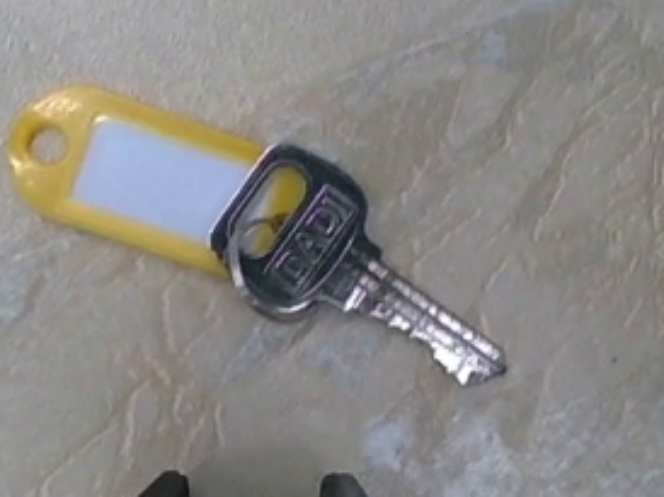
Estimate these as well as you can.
If this photo were mirrored horizontally, which would appear on the left, the silver key @ (321, 258) or the yellow-tagged key @ (110, 166)?
the silver key
If the picture were mirrored top-to-bottom, would the yellow-tagged key @ (110, 166) then sit nearer the bottom edge than the silver key @ (321, 258)?
yes
Poking the yellow-tagged key @ (110, 166) so it moves toward the image's vertical centre line: left or right side?
left
